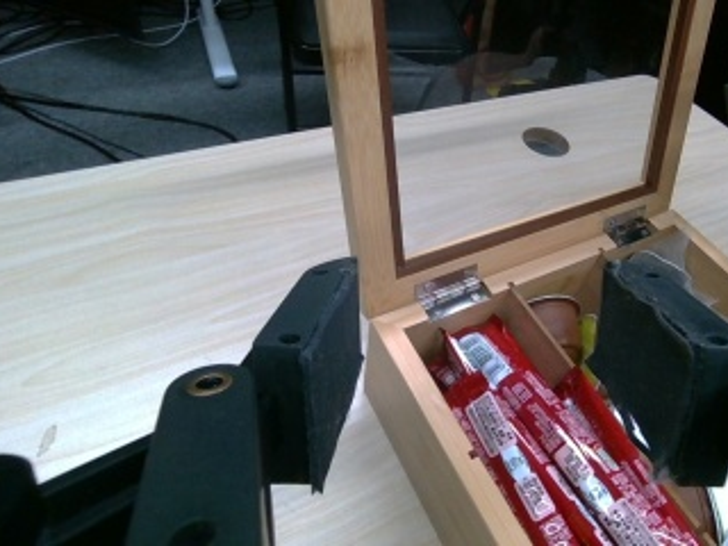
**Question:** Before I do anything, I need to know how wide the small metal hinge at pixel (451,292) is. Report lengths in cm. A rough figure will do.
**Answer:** 2 centimeters.

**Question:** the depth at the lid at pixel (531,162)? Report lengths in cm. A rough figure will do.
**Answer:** 27 centimeters.

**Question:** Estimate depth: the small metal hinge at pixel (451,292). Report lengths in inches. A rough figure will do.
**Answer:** 10 inches.

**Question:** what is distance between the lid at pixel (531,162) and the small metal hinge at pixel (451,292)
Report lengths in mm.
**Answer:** 84 millimeters.

